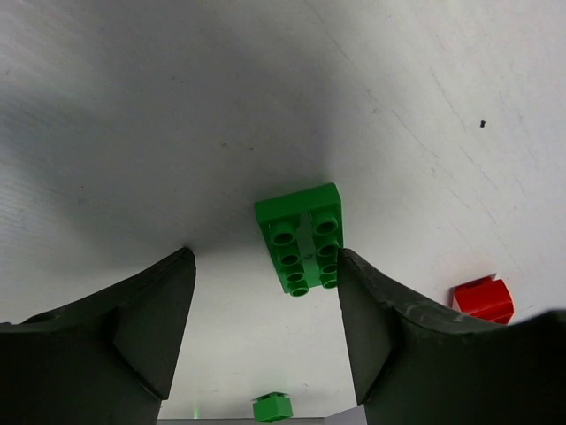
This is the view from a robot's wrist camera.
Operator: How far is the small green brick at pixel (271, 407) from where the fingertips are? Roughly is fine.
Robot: Distance is 11 inches.
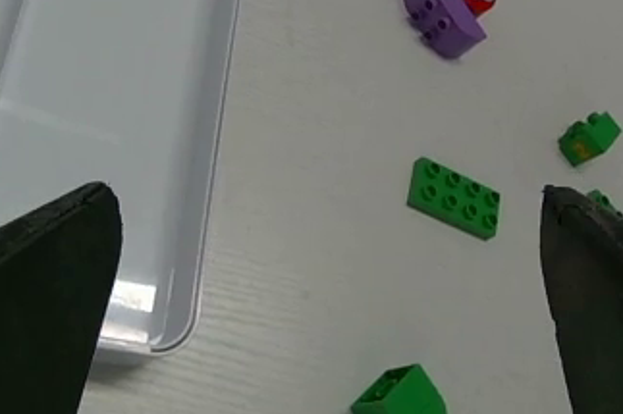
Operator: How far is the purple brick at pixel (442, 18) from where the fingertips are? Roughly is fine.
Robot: Distance is 15 inches.
